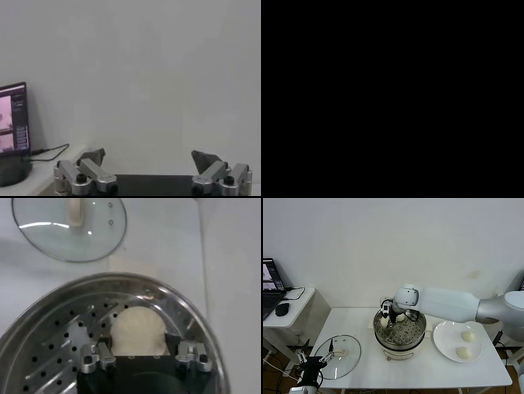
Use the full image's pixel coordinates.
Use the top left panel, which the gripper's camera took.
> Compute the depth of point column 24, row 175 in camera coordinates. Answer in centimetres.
54.8 cm
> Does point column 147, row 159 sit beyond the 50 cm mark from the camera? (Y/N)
Y
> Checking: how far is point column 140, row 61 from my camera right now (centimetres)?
71.7 cm
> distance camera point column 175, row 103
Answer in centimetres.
69.9 cm
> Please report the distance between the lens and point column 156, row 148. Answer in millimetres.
723 mm
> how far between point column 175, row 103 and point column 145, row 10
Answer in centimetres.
30.8 cm
